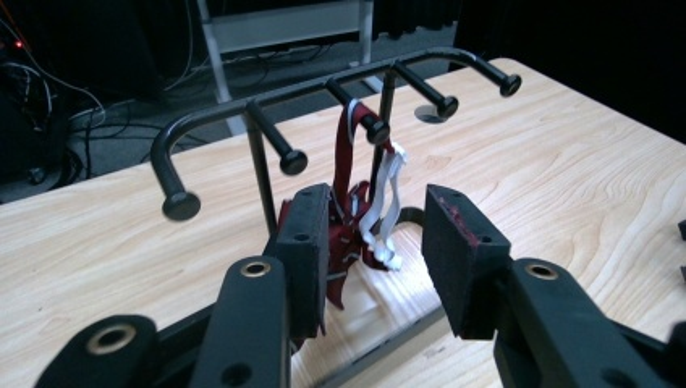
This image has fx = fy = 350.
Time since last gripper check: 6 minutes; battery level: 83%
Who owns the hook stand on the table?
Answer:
I can't tell from the photo.
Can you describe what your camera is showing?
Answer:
A black metal rack with several hooks stands on a light wood-grain table, with a dark red fabric item with straps hanging from it between my two black gripper fingers.
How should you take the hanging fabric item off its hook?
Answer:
Grip its strap gently, lift it up over the rounded end of the hook, and pull it clear without tipping the stand.
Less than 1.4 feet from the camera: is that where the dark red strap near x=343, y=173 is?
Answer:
yes
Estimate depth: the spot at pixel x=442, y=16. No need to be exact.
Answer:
about 8 feet
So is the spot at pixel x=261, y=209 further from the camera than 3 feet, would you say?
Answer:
no
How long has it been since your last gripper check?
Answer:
It has been 6 minutes since my last gripper check.
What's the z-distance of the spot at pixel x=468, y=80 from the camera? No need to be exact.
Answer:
about 2 feet
